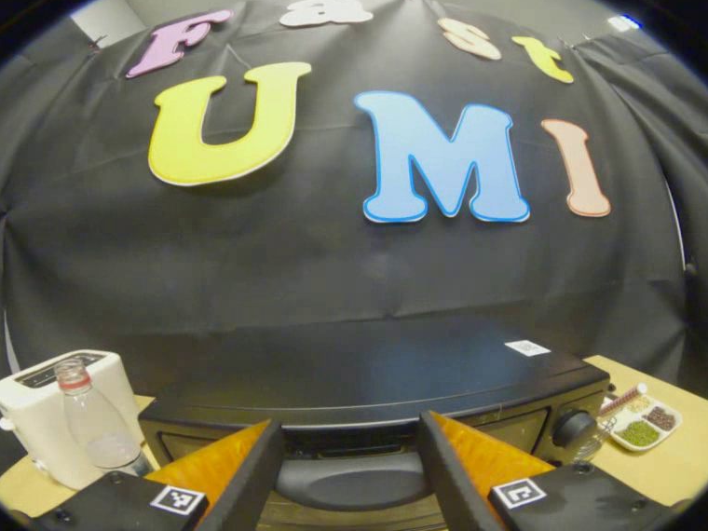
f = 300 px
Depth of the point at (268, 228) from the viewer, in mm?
501 mm
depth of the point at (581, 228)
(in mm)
578 mm
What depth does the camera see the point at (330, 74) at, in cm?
52.7 cm
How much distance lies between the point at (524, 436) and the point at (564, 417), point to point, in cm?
3.9 cm
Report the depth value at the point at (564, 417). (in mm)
157 mm
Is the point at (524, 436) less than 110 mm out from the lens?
no
